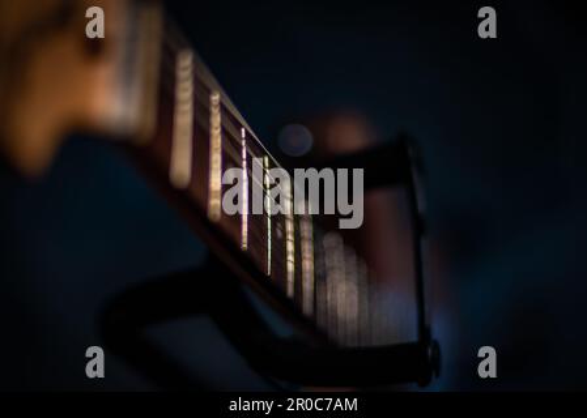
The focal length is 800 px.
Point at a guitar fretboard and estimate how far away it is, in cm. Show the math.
Location: (263, 235)
Edge pixels: (161, 39), (368, 342)
Size in pixels = √((368 − 161)² + (342 − 39)²) = 367 px
Actual size ≈ 13.3 cm
Distance from the camera = focal length × actual size / size in pixels = 800 × 13.3 / 367 = 29.0 cm
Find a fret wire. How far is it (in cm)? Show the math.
Location: (182, 122)
Edge pixels: (179, 187), (186, 50)
Size in pixels = √((186 − 179)² + (187 − 50)²) = 137 px
Actual size ≈ 4.2 cm
Distance from the camera = focal length × actual size / size in pixels = 800 × 4.2 / 137 = 24.5 cm
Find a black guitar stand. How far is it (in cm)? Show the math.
Location: (255, 327)
Edge pixels: (109, 348), (422, 274)
Size in pixels = √((422 − 109)² + (348 − 274)²) = 322 px
Actual size ≈ 14.7 cm
Distance from the camera = focal length × actual size / size in pixels = 800 × 14.7 / 322 = 36.5 cm
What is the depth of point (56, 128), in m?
0.222
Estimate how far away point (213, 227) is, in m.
0.264
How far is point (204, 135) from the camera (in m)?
0.257
